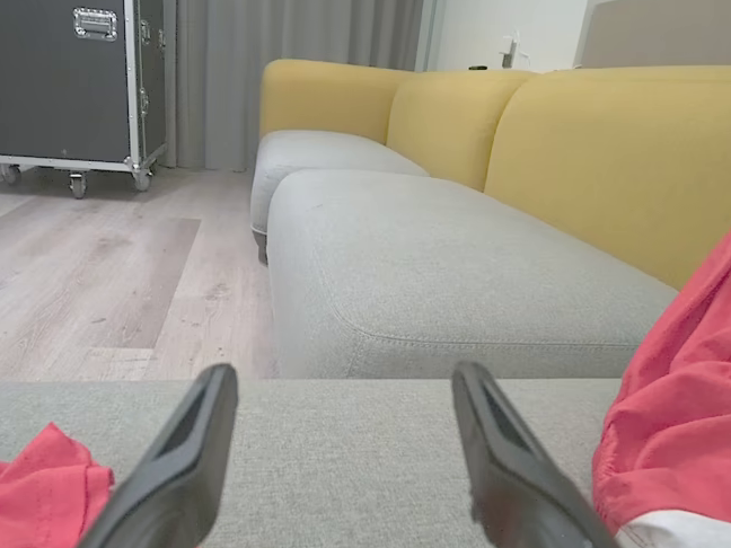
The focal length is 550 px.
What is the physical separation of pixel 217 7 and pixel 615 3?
7.587 ft

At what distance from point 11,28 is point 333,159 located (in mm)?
1410

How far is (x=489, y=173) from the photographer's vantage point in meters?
1.658

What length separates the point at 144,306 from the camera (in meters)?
1.381

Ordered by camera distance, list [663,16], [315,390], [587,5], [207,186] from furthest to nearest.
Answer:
[207,186] → [587,5] → [663,16] → [315,390]

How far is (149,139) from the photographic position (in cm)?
264.6

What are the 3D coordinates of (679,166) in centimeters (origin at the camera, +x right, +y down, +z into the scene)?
(50.7, -17.2, 93.0)

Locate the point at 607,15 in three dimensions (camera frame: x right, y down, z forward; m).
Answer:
(0.704, -0.751, 1.711)

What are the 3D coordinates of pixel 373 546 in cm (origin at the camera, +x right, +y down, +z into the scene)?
(0.4, 11.9, 23.0)

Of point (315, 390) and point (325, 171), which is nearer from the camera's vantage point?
point (315, 390)

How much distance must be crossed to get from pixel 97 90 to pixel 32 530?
2417mm

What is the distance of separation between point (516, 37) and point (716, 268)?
2110 mm

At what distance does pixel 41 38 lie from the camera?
214.8 centimetres

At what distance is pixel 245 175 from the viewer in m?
3.370

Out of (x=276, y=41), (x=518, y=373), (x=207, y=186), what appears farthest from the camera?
(x=276, y=41)

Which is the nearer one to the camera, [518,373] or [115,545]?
[115,545]

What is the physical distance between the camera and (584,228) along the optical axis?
3.795ft

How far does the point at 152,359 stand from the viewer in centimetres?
112.5

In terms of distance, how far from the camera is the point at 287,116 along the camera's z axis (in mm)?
2701

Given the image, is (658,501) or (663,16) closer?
(658,501)

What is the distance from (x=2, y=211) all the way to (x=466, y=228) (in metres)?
1.912

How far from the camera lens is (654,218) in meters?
0.970

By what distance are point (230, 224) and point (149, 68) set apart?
944 millimetres
